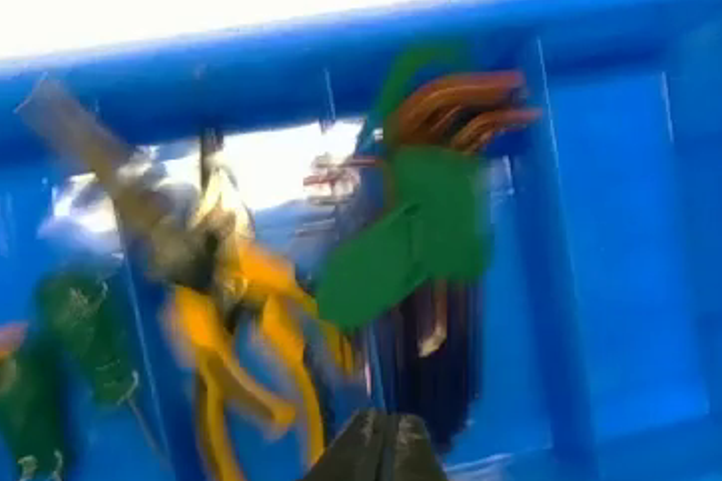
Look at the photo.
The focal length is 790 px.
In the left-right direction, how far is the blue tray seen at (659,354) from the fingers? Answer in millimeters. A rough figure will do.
About 121 mm to the right, I think.
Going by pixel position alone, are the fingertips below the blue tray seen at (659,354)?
Yes.
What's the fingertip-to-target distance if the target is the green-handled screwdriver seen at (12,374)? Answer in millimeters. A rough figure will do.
About 215 mm.
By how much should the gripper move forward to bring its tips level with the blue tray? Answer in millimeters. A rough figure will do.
154 mm in the pointing direction.
